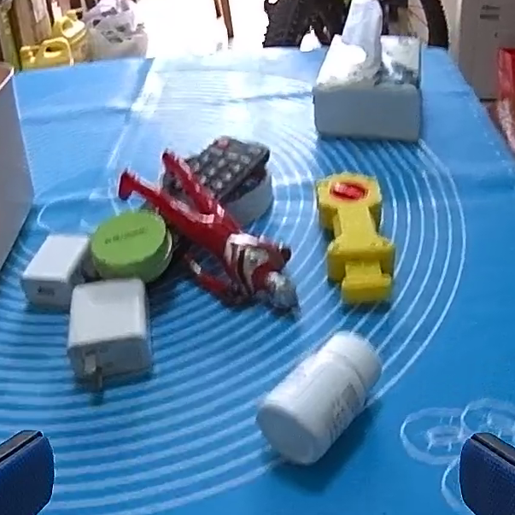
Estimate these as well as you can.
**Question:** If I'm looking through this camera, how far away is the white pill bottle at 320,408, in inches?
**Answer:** Depth: 10.8 in.

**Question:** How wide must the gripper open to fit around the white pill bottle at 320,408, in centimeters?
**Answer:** That'd be about 3.6 cm.

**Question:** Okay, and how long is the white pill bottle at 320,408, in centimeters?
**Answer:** Somewhere around 6.9 cm.

